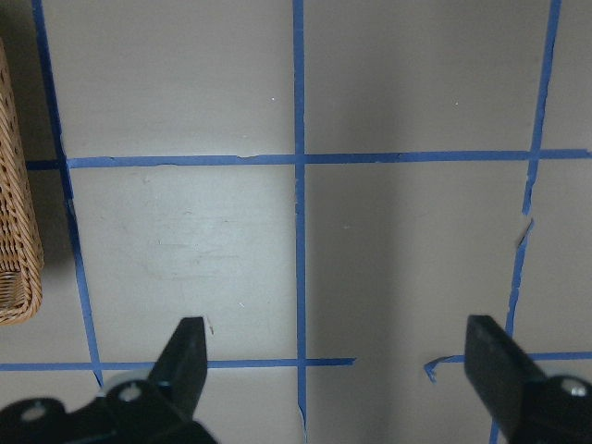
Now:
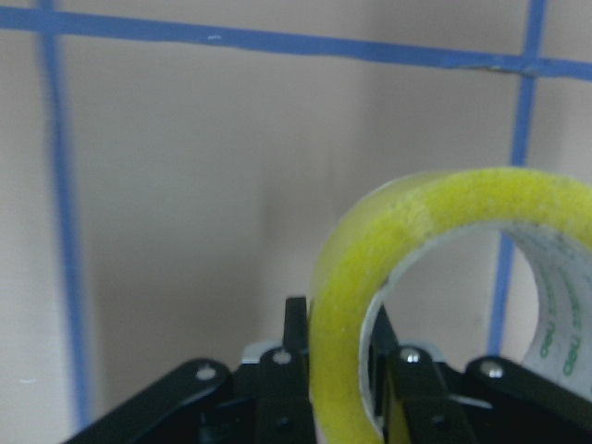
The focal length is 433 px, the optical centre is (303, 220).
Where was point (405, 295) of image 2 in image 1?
[490, 44]
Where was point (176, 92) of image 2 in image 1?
out of view
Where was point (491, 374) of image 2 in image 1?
on the gripper
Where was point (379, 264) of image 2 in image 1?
out of view
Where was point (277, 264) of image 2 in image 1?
[413, 25]
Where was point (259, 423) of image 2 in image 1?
on the gripper
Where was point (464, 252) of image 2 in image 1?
[528, 14]
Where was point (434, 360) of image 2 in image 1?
on the gripper
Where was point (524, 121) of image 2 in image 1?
out of view
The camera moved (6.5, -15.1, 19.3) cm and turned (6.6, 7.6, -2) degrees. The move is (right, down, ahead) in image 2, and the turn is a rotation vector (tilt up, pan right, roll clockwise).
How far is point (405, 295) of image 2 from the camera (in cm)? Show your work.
Same point in image 1: (490, 44)
Lens distortion: small
Corrected for the turn = (490, 44) rotated by (-6.6, -7.6, 2) degrees = (424, 111)
Disparity in y = 111 − 295 = -184 px
Pixels from centre = 111 − 220 = -109 px
Depth = (focal length × move down − pixels from centre × move ahead) ÷ disparity = (433 × (-15.1) − (-109) × 19.3) ÷ (-184) = (-6538.3 − (-2103.7)) ÷ (-184) = -4434.6 ÷ (-184) = 24.1 cm
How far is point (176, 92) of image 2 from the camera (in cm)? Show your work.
Same point in image 1: out of view, so can't triangulate
Depth by eye ≈ 20.5 cm
